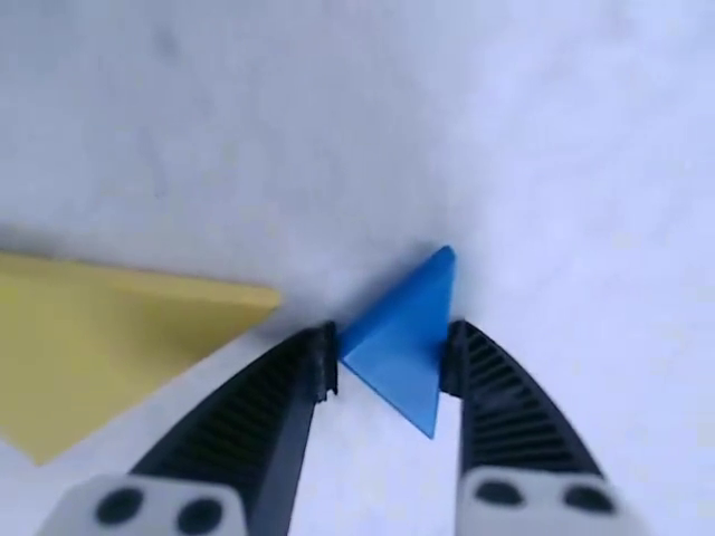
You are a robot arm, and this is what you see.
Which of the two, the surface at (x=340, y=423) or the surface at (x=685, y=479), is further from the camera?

The surface at (x=685, y=479)

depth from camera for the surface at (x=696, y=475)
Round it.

Approximately 15 cm

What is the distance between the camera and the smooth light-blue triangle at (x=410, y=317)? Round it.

Approximately 11 cm

